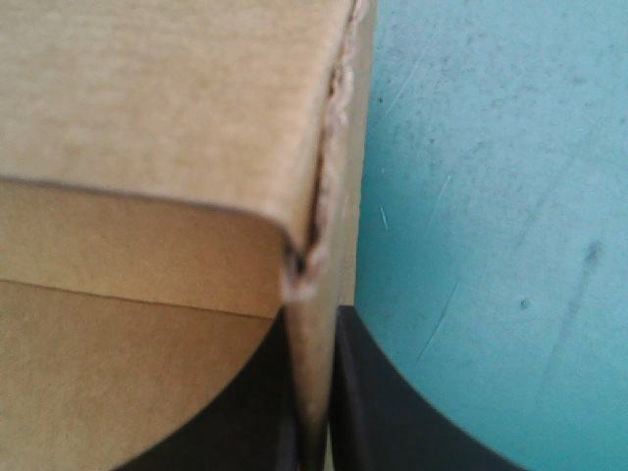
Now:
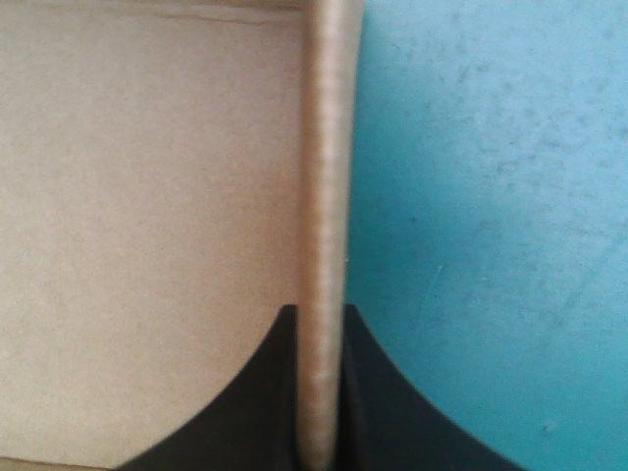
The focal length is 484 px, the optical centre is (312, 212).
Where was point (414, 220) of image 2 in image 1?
[432, 141]
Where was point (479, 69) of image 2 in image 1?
[480, 36]
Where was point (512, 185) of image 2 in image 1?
[501, 117]
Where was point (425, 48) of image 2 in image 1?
[444, 21]
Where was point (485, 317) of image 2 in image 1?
[480, 214]
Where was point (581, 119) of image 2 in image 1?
[547, 72]
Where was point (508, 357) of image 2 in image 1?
[496, 245]
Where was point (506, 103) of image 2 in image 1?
[498, 60]
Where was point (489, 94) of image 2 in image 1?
[486, 53]
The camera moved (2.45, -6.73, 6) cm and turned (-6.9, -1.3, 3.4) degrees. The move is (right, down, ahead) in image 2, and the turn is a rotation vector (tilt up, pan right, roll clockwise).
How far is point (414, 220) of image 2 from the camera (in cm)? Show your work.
In image 1: (432, 141)
Lens distortion: small
With the camera's turn undone = (432, 141) rotated by (6.9, 1.3, -3.4) degrees = (441, 72)
Shift in y = 72 - 220 = -148 px
Pixels from centre = 72 - 212 = -140 px
Depth = (focal length · move down - pixels from centre · move ahead) / shift = (484 · (-6.73) - (-140) · 6) / (-148) = (-3257.32 - (-840)) / (-148) = -2417.32 / (-148) = 16.3 cm
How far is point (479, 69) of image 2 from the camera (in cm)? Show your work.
In image 1: (480, 36)
Lens distortion: small
With the camera's turn undone = (480, 36) rotated by (6.9, 1.3, -3.4) degrees = (489, -46)
Shift in y = -46 - 69 = -115 px
Pixels from centre = -46 - 212 = -258 px
Depth = (focal length · move down - pixels from centre · move ahead) / shift = (484 · (-6.73) - (-258) · 6) / (-115) = (-3257.32 - (-1548)) / (-115) = -1709.32 / (-115) = 14.9 cm
